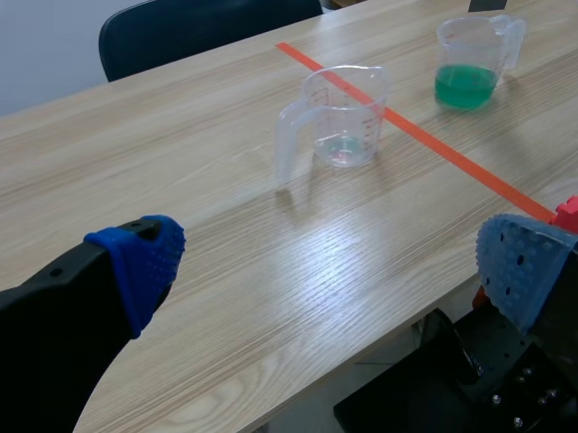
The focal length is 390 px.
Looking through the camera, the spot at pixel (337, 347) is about 30.1 centimetres away.
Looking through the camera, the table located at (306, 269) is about 35.5 centimetres away.
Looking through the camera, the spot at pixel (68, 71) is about 95.0 centimetres away.
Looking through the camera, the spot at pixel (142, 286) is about 9.6 centimetres away.
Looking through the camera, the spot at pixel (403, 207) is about 39.6 centimetres away.
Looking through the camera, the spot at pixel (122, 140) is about 53.0 centimetres away.
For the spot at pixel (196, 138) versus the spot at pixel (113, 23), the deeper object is the spot at pixel (113, 23).
